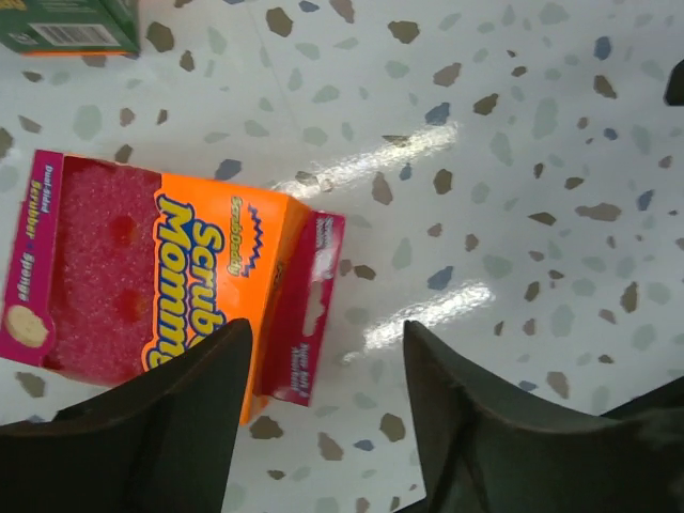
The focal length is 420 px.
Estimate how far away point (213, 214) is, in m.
0.19
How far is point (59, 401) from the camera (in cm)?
24.0
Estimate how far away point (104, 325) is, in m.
0.20
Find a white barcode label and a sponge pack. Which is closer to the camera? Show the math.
White barcode label: at (67, 34), depth: about 22.0 cm
Sponge pack: at (134, 262), depth: about 19.3 cm
Comparison: 19.3 < 22.0
Closer to the camera: sponge pack
